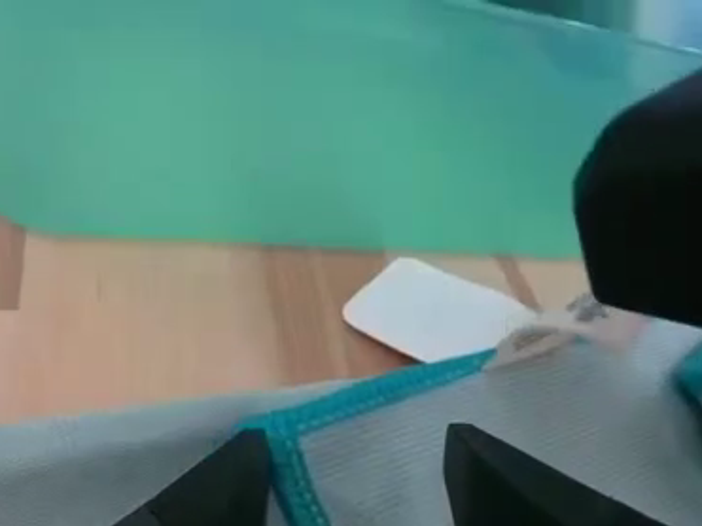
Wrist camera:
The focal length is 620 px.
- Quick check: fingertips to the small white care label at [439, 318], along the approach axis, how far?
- I'd say 4.4 centimetres.
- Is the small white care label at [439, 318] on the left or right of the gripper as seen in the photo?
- Right.
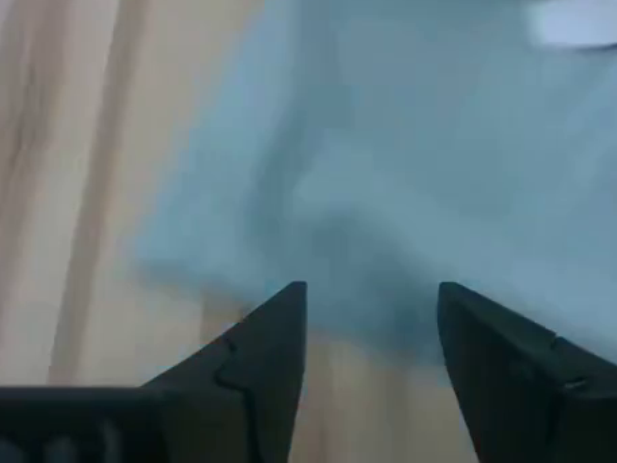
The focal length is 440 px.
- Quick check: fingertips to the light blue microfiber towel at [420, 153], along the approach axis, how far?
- I'd say 5.7 centimetres.
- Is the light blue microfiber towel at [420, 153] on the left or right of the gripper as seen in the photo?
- Right.
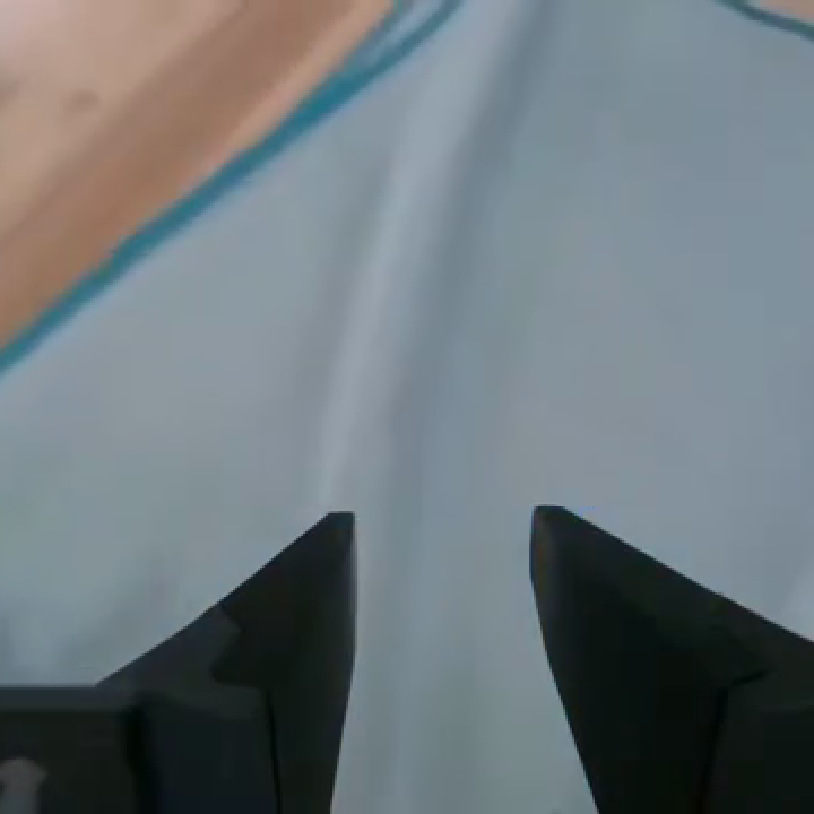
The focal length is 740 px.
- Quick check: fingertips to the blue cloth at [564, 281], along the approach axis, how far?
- I'd say 11.2 centimetres.
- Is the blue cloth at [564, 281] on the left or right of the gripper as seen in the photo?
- Right.
